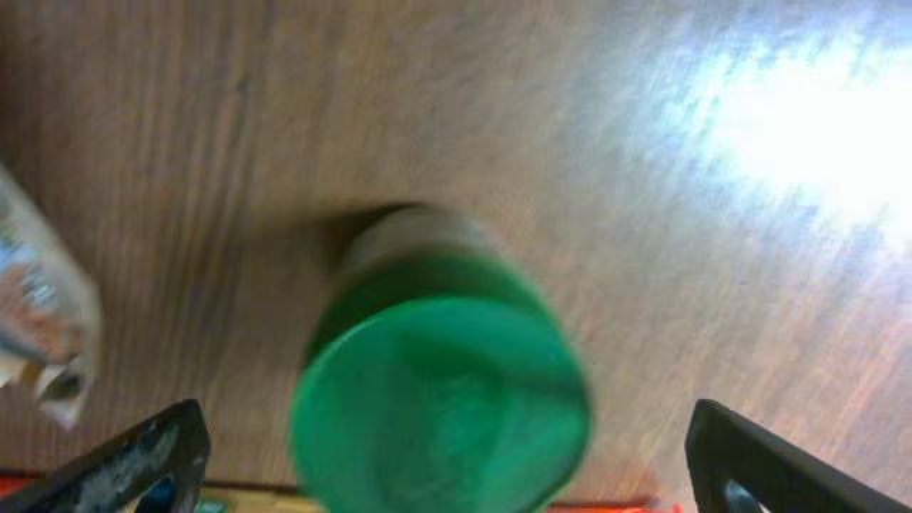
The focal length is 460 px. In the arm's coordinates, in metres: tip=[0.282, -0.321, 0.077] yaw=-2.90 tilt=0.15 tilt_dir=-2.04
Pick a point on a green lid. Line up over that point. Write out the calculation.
Green lid: pixel (442, 385)
Where the gripper would land: (449, 412)
Error right in the image ≈ -0.001 m
Error up in the image ≈ 0.007 m
Image right, in the arm's axes = (cos(yaw), sin(yaw)) = (cos(-2.90), sin(-2.90)) = (-0.971, -0.239)
Image up, in the arm's axes = (-sin(yaw), cos(yaw)) = (0.239, -0.971)
Move = error right × image right + error up × image up = -0.001 × (-0.971, -0.239) + 0.007 × (0.239, -0.971) = (0.003, -0.007) m
Goal = tip + move = (0.282, -0.321) + (0.003, -0.007) = (0.285, -0.328) m
Length of the move = √(0.003² + (-0.007)²) = 0.008 m
Already lined up (within 0.02 m)? 0.008 < 0.02, so yes
